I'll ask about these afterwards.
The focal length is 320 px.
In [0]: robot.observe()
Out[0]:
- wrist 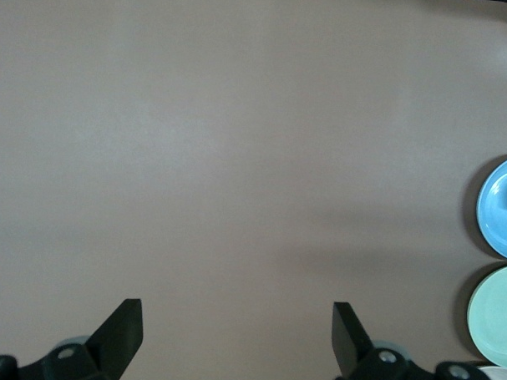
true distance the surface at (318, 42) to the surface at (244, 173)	268 mm
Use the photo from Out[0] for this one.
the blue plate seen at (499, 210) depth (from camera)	571 mm
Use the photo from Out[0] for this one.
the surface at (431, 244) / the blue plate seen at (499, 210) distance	133 mm
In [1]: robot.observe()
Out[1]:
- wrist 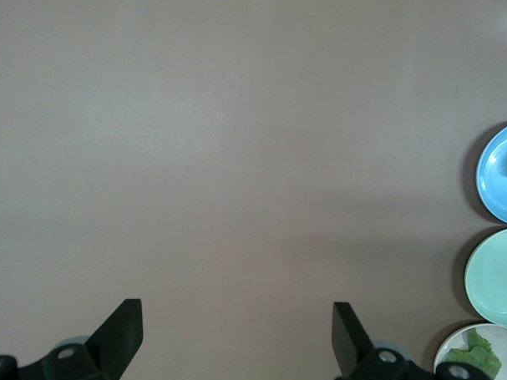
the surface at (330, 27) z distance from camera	585 mm
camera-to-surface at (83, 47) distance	598 mm
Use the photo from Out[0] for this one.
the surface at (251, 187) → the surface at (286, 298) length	215 mm
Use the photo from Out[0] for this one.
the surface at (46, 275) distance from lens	594 mm
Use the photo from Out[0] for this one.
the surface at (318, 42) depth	572 mm
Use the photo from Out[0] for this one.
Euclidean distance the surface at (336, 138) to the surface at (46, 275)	585 mm
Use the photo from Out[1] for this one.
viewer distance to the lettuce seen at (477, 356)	618 mm
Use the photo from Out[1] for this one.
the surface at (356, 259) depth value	624 mm
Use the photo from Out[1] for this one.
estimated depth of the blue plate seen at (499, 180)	592 mm
